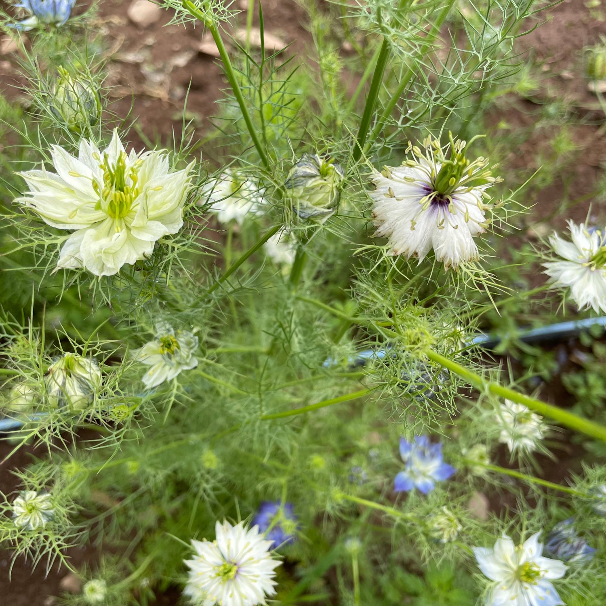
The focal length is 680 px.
1. would the purple-centered white flower near (433, 203) be more than 60 mm across
[a] No
[b] Yes
[a]
2. Give me the width of the love-in-a-mist flower near (108, 203), please.
[a] 62 mm
[b] 42 mm
[b]
3. wondering how long the green pistil near (117, 187) is
17 mm
